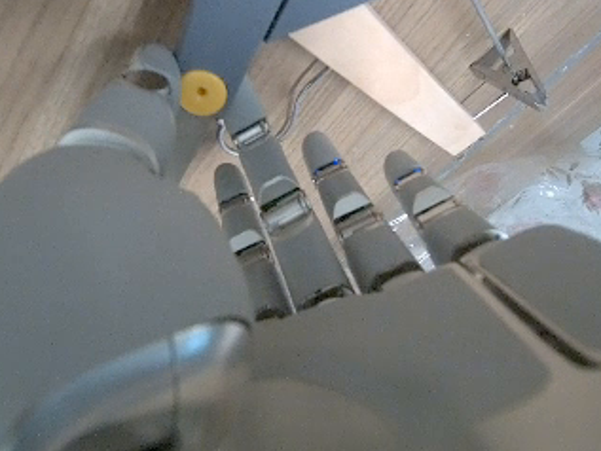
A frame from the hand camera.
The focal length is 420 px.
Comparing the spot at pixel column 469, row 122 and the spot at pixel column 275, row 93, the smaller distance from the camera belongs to the spot at pixel column 275, row 93.
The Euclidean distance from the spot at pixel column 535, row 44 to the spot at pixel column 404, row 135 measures 0.107 m.
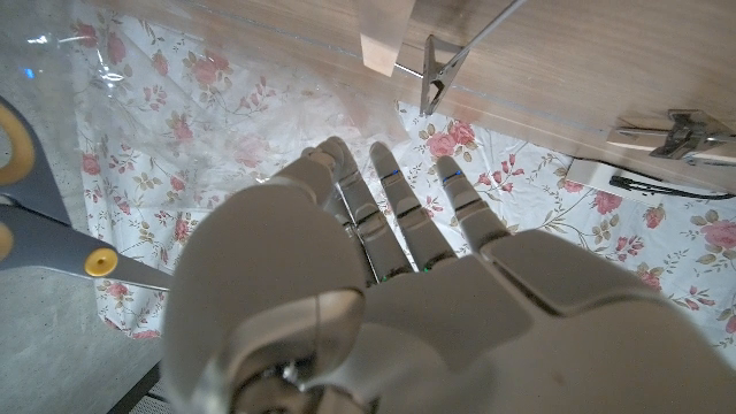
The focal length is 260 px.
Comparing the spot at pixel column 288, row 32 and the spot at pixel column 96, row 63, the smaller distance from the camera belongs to the spot at pixel column 288, row 32.
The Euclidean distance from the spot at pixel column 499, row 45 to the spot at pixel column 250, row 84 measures 0.596 m.
